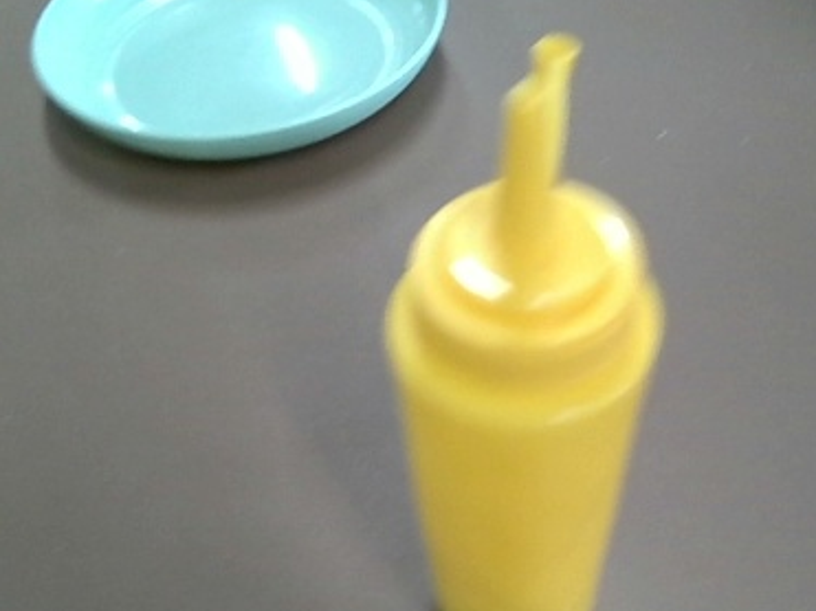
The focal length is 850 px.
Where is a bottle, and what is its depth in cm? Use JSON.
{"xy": [526, 315], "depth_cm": 12.9}
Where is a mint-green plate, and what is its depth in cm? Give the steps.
Pixel: (232, 36)
Edges: (33, 61), (445, 9)
Size in pixels = sqrt((445 - 33)^2 + (61 - 9)^2) = 415 px
Actual size ≈ 19.5 cm
Distance from the camera = focal length * actual size / size in pixels = 850 * 19.5 / 415 = 39.9 cm
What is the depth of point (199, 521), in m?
0.279
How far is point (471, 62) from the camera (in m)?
0.423
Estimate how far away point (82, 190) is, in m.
0.376
